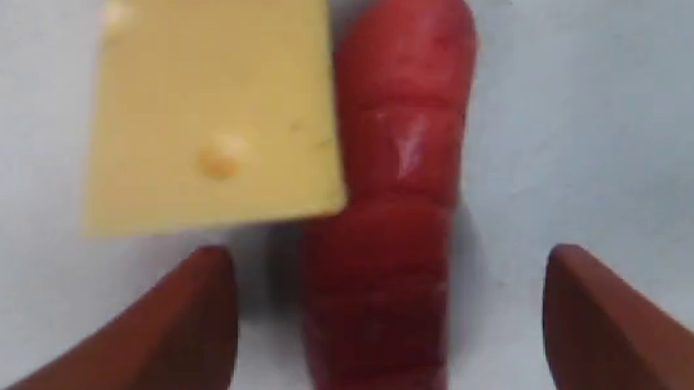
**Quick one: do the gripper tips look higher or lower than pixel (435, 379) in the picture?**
In the picture, the gripper tips appear higher than pixel (435, 379).

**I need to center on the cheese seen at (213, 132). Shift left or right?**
My answer: left.

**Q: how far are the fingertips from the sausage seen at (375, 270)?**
Roughly 0.4 in.

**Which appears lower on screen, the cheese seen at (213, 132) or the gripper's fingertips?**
In the picture, the gripper's fingertips appear lower than the cheese seen at (213, 132).

